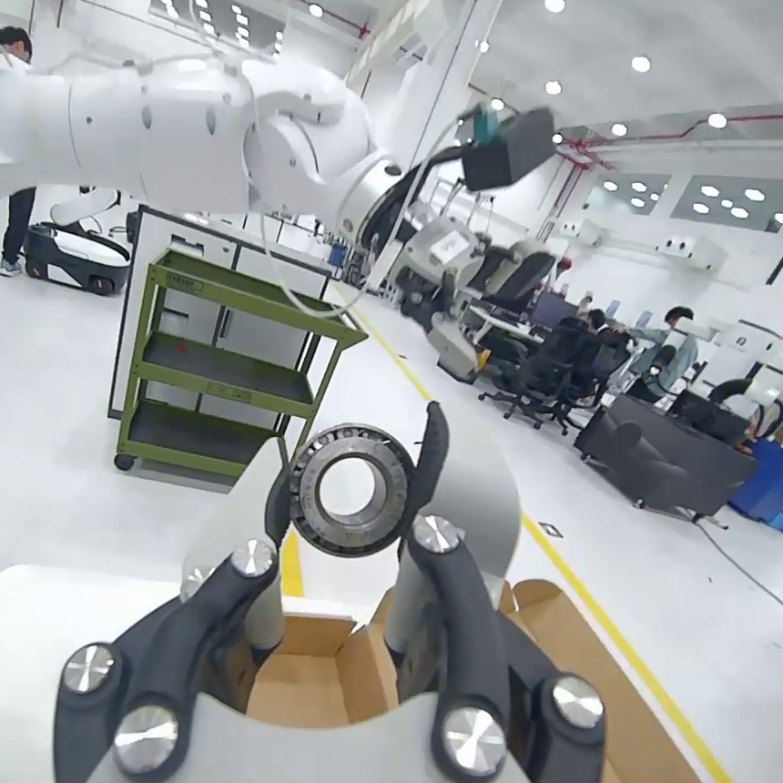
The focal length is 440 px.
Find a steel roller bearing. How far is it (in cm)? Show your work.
Location: (391, 517)
Opposite edges: (352, 425), (352, 556)
Span in the image = 556 - 425 = 131 px
Physical span ≈ 3.5 cm
Depth = focal length * physical span / span in the image = 440 * 3.5 / 131 = 11.8 cm
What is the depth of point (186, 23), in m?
4.964
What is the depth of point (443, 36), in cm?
395.8
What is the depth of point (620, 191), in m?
5.798
